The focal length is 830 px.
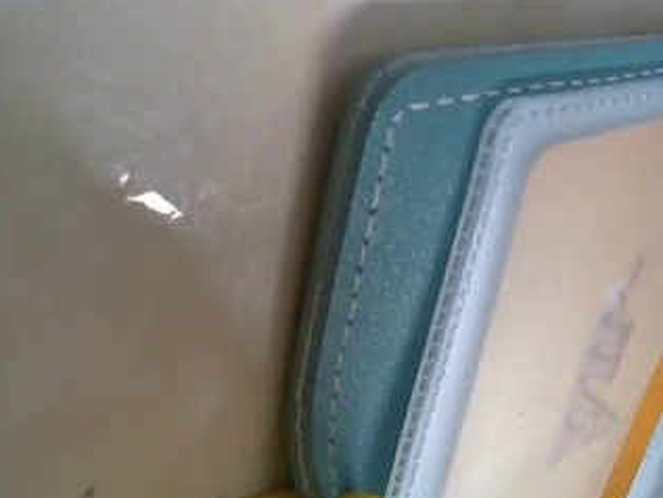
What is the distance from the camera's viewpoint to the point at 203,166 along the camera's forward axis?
0.202 ft

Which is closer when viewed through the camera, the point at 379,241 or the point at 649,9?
the point at 379,241

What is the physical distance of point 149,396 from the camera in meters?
0.07

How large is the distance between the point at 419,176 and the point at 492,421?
0.04 metres

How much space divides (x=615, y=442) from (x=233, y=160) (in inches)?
3.72

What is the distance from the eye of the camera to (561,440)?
0.12m

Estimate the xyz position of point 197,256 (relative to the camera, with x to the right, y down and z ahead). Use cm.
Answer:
(-1.1, 0.1, 6.5)

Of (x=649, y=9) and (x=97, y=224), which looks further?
(x=649, y=9)

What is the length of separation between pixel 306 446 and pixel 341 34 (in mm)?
40

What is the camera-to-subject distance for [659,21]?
3.77 inches

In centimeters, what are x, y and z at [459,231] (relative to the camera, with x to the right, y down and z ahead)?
(1.2, -0.2, 7.5)

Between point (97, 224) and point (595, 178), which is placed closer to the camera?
point (97, 224)

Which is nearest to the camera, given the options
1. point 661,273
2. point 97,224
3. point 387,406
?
point 97,224

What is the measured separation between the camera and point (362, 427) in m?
0.08

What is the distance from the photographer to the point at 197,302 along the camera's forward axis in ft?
0.22

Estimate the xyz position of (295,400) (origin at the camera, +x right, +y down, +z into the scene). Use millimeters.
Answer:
(-3, 15, 80)

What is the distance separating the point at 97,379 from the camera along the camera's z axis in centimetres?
6.4

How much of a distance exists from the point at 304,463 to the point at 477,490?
0.03 m

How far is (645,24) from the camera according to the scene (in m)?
0.09

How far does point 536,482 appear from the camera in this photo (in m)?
0.12

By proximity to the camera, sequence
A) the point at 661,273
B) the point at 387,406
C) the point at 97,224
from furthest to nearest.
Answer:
the point at 661,273
the point at 387,406
the point at 97,224

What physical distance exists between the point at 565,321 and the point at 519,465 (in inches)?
0.93
